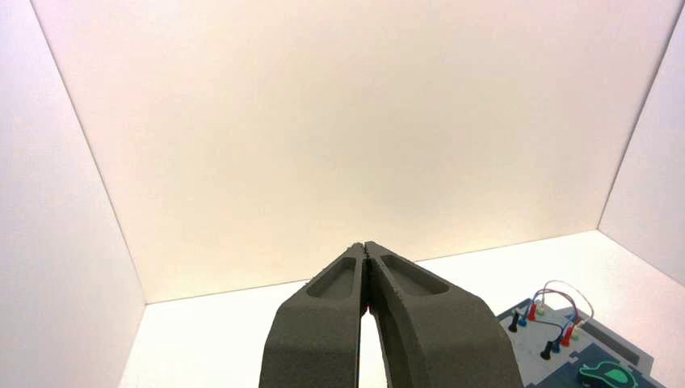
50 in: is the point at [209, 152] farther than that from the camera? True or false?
False
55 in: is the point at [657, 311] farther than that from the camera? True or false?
False
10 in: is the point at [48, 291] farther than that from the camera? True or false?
True
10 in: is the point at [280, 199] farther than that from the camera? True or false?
True
